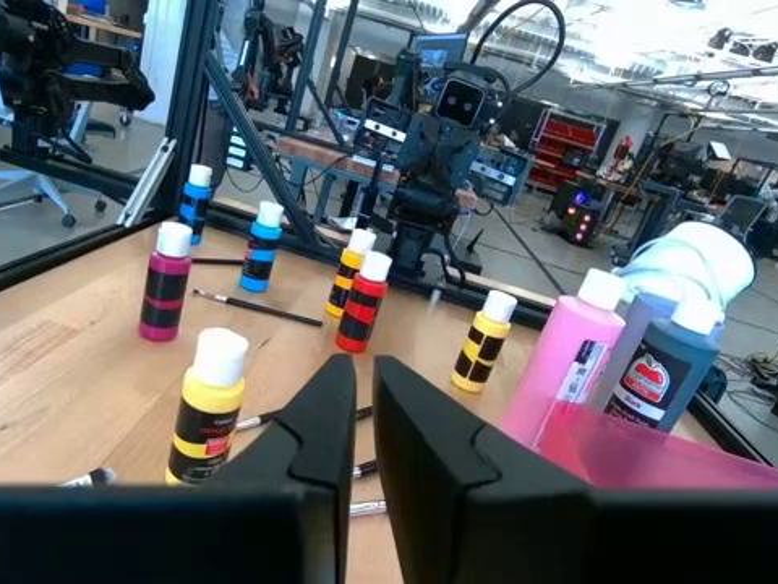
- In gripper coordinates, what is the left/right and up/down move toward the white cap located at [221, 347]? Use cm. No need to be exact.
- left by 6 centimeters / down by 7 centimeters
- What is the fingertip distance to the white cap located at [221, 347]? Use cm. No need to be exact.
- 18 centimeters
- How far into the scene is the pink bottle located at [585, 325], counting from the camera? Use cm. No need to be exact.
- 38 centimeters
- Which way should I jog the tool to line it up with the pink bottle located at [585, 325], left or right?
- right
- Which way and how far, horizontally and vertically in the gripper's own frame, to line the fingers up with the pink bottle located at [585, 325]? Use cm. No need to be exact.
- right by 18 centimeters / down by 10 centimeters
